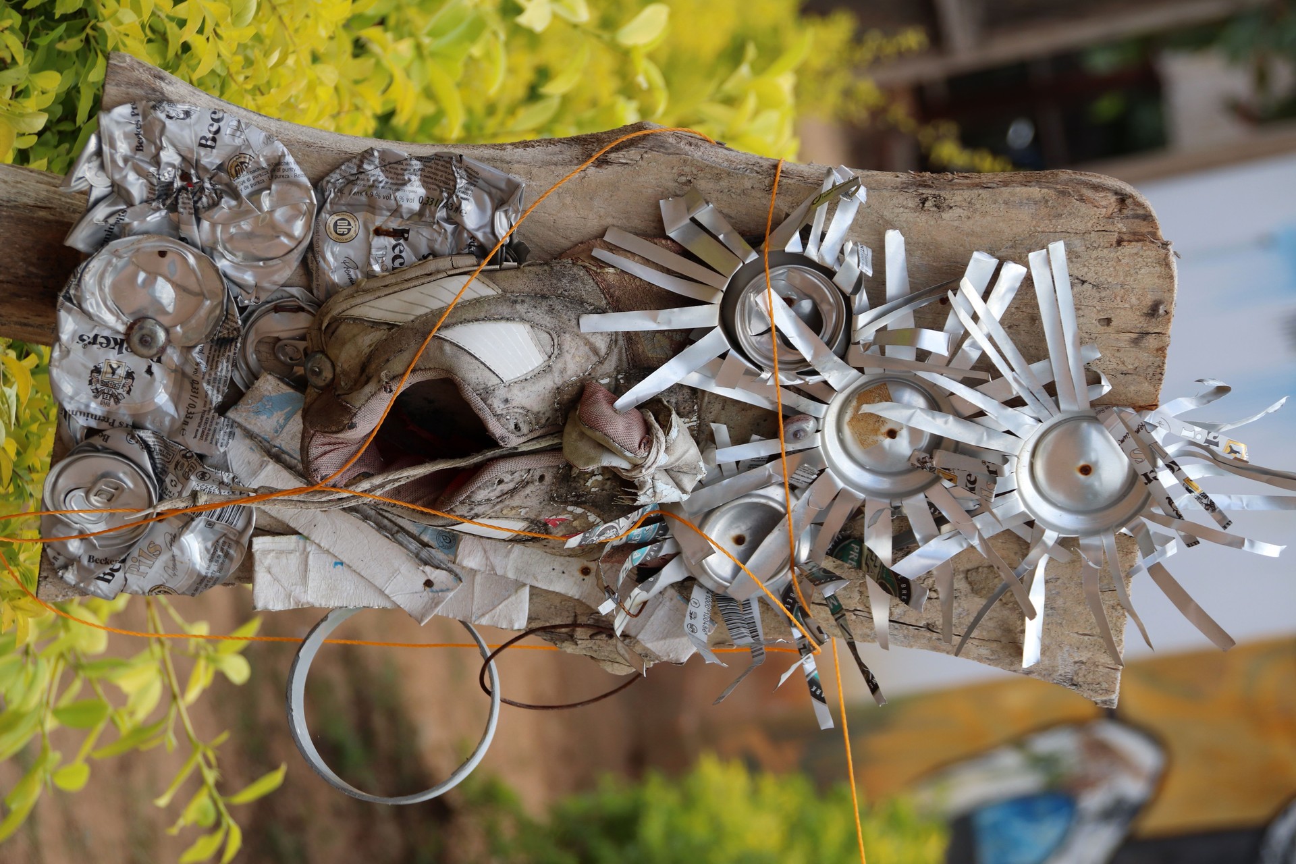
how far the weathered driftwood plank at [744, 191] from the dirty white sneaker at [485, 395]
Looks like 16.5 cm.

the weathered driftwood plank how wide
That'd be about 24.9 cm.

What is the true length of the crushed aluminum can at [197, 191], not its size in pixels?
Looks like 11.1 cm.

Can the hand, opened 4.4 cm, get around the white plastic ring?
No

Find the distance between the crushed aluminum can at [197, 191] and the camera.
Close to 65.7 cm.

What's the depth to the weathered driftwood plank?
I'd say 67.2 cm.

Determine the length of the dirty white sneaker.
About 17.6 cm, I think.

